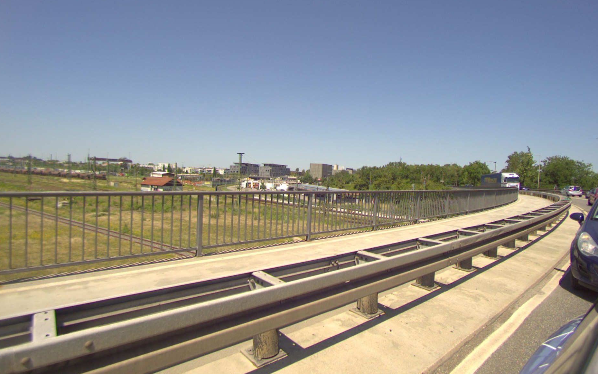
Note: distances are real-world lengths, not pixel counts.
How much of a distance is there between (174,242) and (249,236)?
1093cm

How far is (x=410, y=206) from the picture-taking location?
9350 mm

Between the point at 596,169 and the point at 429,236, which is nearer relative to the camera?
the point at 429,236

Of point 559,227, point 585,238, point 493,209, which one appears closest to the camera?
point 585,238

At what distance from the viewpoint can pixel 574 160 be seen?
7371 centimetres

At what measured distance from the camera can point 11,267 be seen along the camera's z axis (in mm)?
29372

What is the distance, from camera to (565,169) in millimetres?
78533

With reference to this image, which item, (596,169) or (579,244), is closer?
(579,244)

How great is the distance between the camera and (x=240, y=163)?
76.1m

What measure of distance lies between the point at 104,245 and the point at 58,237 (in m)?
8.73

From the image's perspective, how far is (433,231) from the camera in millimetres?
8310

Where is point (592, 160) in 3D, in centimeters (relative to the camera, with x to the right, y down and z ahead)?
(6630, -567, 7303)

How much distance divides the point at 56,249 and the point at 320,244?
3189cm

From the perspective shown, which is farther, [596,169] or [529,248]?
[596,169]

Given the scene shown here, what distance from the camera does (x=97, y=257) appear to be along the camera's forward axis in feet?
109

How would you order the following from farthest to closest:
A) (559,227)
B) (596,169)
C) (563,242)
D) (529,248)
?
(596,169) > (559,227) > (563,242) > (529,248)

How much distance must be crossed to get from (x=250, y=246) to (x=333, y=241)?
13265 mm

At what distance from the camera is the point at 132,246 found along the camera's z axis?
128ft

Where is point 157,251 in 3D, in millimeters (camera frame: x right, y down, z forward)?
(-16709, 7345, 37540)

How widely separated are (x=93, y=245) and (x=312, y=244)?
27766mm

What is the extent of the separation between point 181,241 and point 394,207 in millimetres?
40111

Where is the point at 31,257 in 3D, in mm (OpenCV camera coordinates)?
(-27517, 6931, 32546)

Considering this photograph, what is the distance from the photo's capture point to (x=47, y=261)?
31.5 meters
